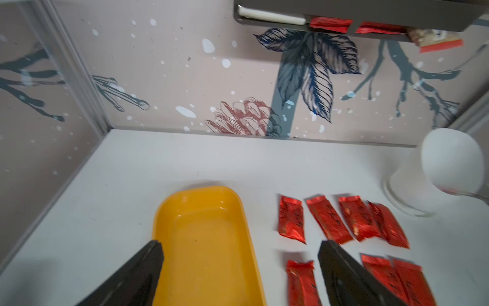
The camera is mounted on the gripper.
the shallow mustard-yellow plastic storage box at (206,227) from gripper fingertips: 29.9 cm
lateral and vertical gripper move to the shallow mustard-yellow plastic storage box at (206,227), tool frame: left: 7.5 cm, then down: 21.6 cm
